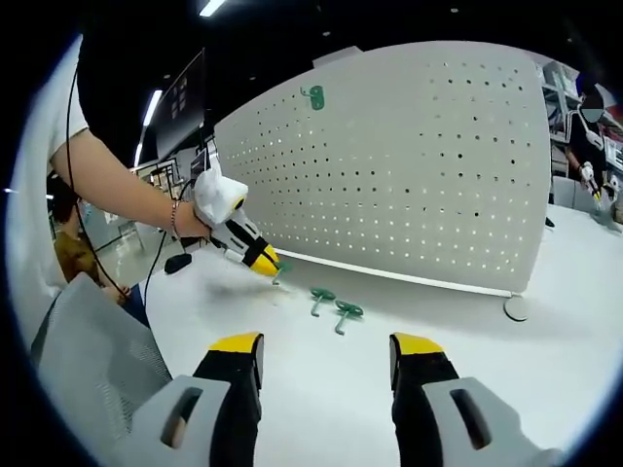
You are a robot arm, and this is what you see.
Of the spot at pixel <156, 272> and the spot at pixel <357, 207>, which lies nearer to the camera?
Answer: the spot at pixel <357, 207>
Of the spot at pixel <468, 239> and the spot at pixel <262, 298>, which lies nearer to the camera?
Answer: the spot at pixel <468, 239>
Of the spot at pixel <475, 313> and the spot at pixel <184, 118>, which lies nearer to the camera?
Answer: the spot at pixel <475, 313>
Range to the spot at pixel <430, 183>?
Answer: around 246 mm
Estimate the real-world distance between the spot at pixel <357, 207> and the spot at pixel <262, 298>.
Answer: around 225 mm
